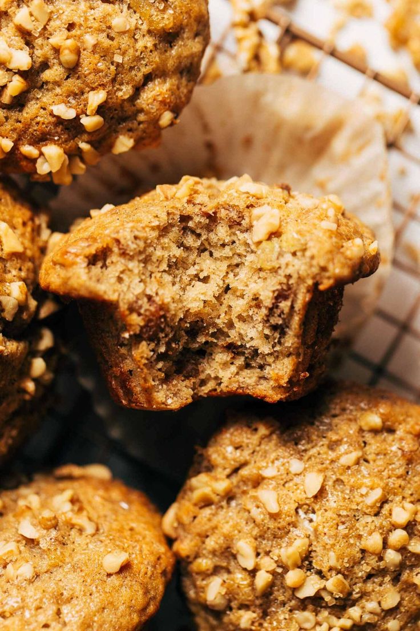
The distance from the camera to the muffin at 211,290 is 0.190 meters.
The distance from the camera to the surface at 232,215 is 0.189 meters.
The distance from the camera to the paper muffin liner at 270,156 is 0.241 meters.
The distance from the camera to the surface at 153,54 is 0.194 meters.
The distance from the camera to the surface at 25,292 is 0.198 meters.
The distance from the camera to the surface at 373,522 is 0.196 meters.
